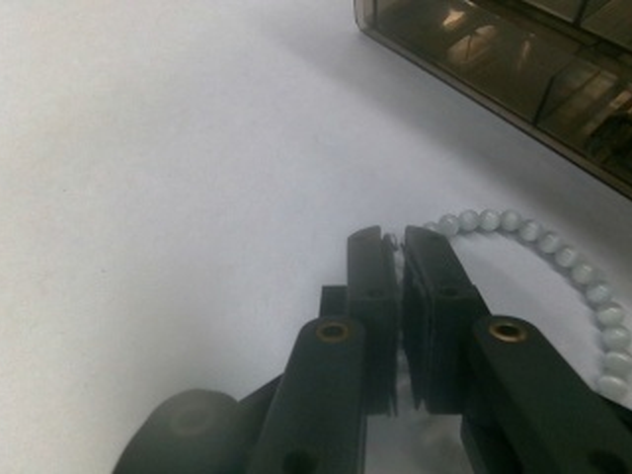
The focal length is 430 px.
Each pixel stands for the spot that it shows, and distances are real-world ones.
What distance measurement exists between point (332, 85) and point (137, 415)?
119mm

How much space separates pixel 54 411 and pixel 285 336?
0.190 ft

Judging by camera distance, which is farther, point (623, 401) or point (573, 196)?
point (573, 196)

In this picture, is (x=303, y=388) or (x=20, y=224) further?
(x=20, y=224)

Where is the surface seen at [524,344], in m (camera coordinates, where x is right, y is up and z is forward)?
(0.032, -0.016, 0.063)

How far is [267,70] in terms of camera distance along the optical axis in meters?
0.165

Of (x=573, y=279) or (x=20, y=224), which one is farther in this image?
(x=20, y=224)

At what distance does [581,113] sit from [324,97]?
0.082 m

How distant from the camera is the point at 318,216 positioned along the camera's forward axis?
127mm

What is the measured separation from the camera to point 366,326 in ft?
0.247

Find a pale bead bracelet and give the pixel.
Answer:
(569,265)

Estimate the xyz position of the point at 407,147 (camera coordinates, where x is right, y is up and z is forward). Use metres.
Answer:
(0.030, 0.029, 0.136)

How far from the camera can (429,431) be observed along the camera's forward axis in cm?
8.5

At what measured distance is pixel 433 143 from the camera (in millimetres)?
135

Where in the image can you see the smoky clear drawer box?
(629,89)

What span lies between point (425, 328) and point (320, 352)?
21 millimetres

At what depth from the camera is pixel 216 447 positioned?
5.2cm

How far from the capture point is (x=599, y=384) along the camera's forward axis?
9.0 cm

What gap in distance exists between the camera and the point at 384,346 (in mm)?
75
